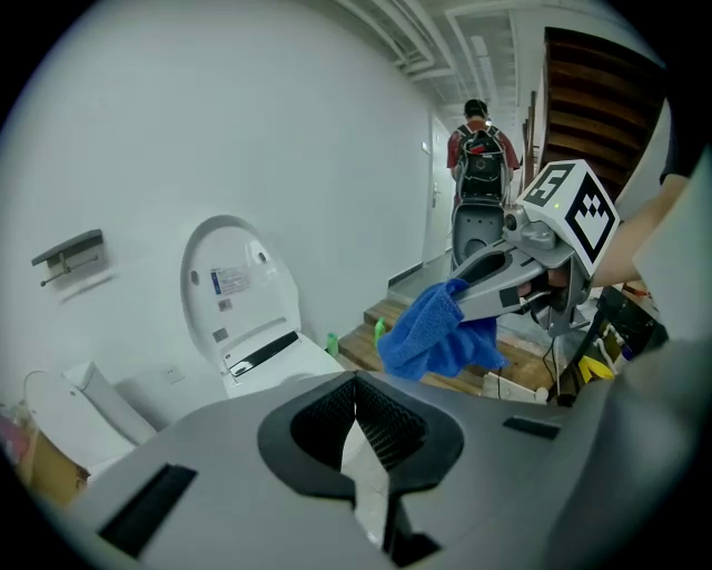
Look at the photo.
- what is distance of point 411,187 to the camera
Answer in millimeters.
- 1528 mm.
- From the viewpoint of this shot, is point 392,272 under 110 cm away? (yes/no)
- No.
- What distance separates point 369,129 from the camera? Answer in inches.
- 37.2 in.
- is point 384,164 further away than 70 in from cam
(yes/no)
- No.
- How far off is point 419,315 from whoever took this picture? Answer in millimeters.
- 146 mm.
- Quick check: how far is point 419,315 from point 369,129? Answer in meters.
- 1.398 m.
